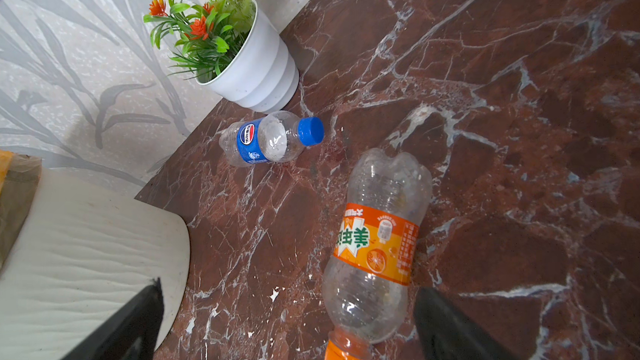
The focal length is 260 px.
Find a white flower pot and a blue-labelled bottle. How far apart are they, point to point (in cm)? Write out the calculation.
White flower pot: at (257, 81), depth ≈ 34.0 cm
Blue-labelled bottle: at (272, 138), depth ≈ 31.0 cm
Difference across the image ≈ 7.5 cm
Depth difference = 34.0 - 31.0 = 3.0 cm
Distance = √(difference across the image² + depth difference²) = √(7.5² + 3.0²) = 8.1 cm
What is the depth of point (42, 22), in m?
0.41
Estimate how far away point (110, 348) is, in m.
0.07
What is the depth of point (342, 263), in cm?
18.9
